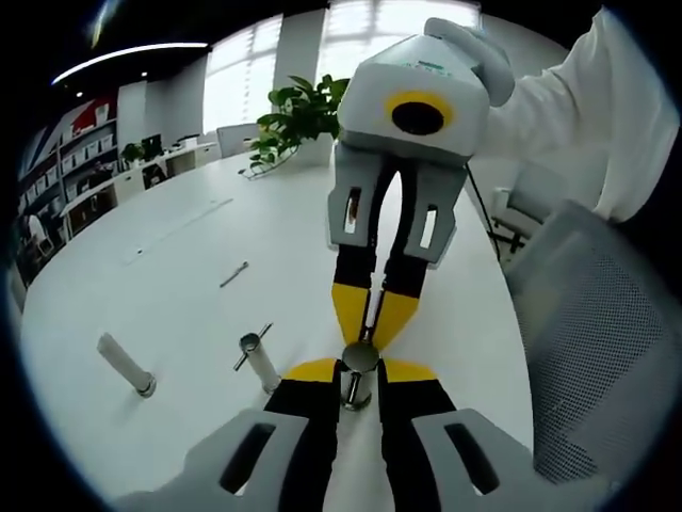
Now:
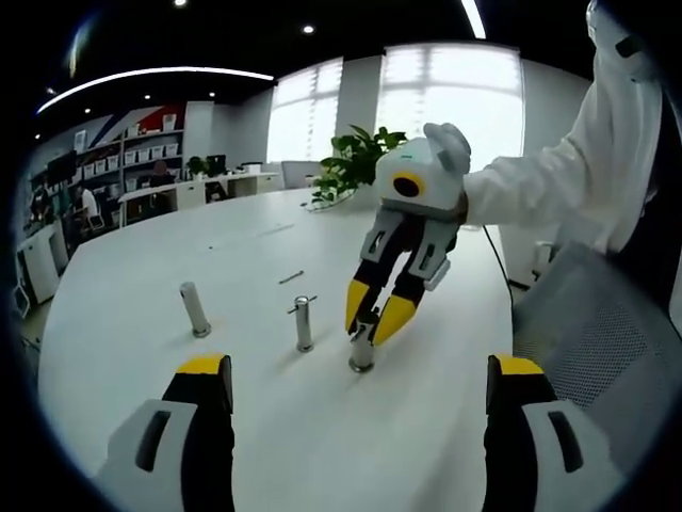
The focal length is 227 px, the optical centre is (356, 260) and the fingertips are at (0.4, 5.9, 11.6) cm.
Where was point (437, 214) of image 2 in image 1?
[451, 161]
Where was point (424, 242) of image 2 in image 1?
[420, 202]
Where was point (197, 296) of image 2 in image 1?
[121, 347]
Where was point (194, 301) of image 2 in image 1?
[119, 355]
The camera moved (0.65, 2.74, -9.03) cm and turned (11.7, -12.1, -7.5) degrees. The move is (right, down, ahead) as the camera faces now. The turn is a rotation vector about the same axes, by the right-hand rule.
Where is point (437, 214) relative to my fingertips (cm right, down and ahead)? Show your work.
Same point in image 1: (451, 161)
Lens distortion: noticeable, but triangulation still works here
Without the rotation = (451, 161) rotated by (-11.7, 12.1, 7.5) degrees = (516, 221)
Parallax in x = 516 - 437 = 79 px
Pixels from centre = 516 - 356 = 160 px
Depth = (focal length × move right - pixels from centre × move ahead) / parallax = (227 × 0.65 - 160 × (-9.03)) / 79 = (147.55 - (-1444.8)) / 79 = 1592.35 / 79 = 20.2 cm
Right of the camera ≈ 7.6 cm
Down from the camera ≈ -4.3 cm
Offset = (right, down, depth) - fingertips = (7.6, -4.3, 20.2) - (0.4, 5.9, 11.6) = (7.2, -10.2, 8.6) cm
Between the fingers? no
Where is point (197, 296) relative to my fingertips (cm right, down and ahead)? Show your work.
Same point in image 1: (121, 347)
Lens distortion: too large to triangulate
Estimated depth ≈ 20.6 cm
Right of the camera ≈ -17.7 cm
Down from the camera ≈ 4.0 cm
Offset = (right, down, depth) - fingertips = (-17.7, 4.0, 20.6) - (0.4, 5.9, 11.6) = (-18.1, -1.9, 9.0) cm
Between the fingers? no
